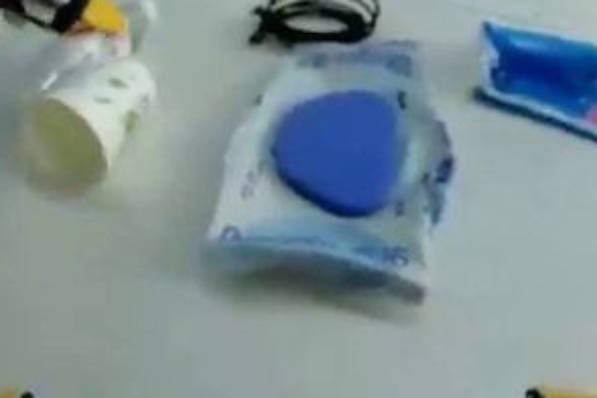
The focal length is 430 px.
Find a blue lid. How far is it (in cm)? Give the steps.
Position in the image: (338, 143)
Edge pixels: (273, 153), (405, 153)
Apparent span = 405 − 273 = 132 px
Real span ≈ 7.7 cm
Distance from the camera = focal length × real span / apparent span = 430 × 7.7 / 132 = 25.1 cm
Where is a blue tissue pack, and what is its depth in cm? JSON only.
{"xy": [559, 82], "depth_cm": 27.0}
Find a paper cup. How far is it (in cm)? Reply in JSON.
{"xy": [80, 122], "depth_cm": 22.6}
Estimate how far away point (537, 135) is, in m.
0.256
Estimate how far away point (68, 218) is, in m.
0.249
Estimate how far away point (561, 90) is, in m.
0.271
